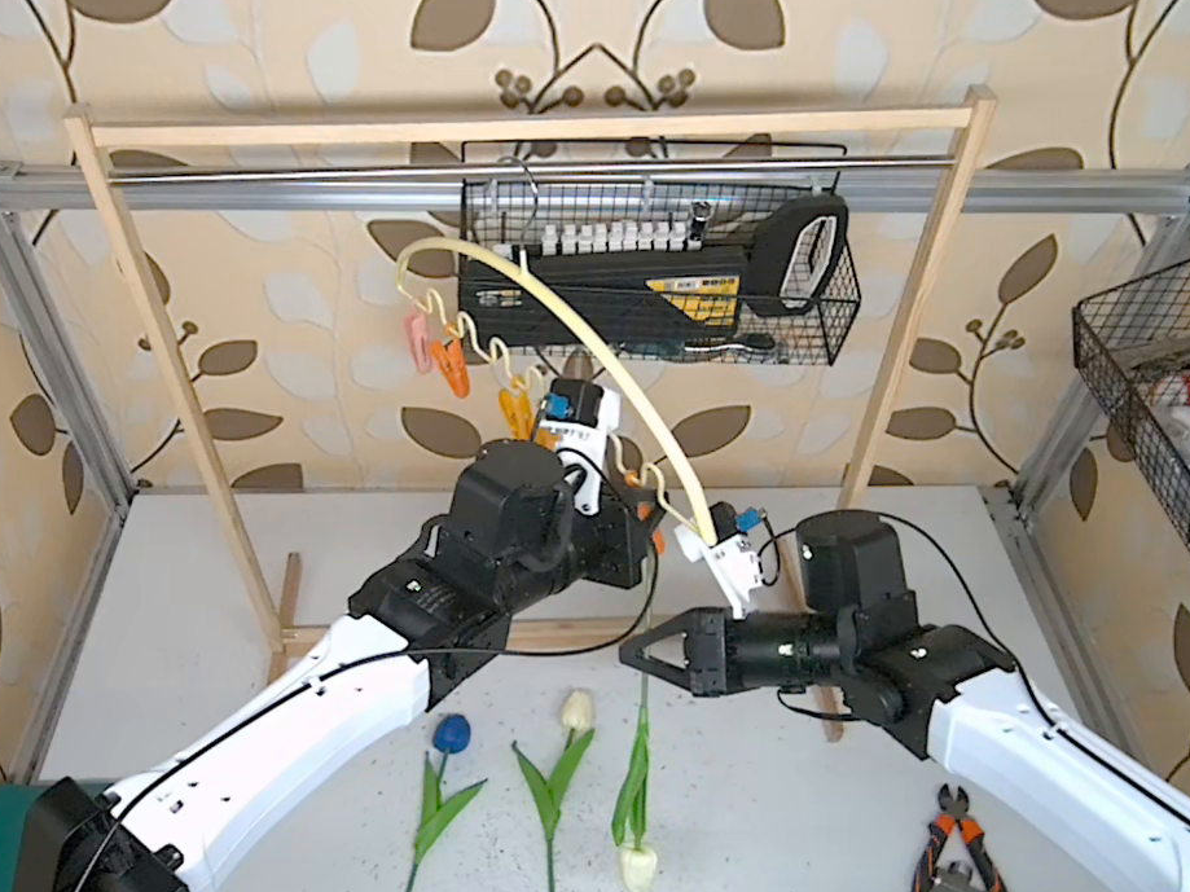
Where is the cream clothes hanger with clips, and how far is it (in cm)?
(645, 471), 71.0 cm
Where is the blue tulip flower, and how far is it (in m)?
(452, 732), 0.979 m
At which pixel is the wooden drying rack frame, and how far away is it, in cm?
(976, 106), 62.5 cm
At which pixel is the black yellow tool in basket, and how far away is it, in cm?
(718, 304), 84.7 cm
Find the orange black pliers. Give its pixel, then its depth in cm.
(953, 807), 94.9 cm
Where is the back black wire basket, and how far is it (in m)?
(605, 253), 0.845 m
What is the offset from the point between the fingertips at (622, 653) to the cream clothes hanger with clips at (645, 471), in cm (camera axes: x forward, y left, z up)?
-7.2, -0.9, 14.0
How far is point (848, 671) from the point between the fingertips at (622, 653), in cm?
19.9
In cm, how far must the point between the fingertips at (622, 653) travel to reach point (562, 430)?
20.6
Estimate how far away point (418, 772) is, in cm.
97.3
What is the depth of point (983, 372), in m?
1.118
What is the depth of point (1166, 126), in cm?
89.8
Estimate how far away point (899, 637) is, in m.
0.655
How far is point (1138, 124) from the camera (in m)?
0.896
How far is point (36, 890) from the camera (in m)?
0.462
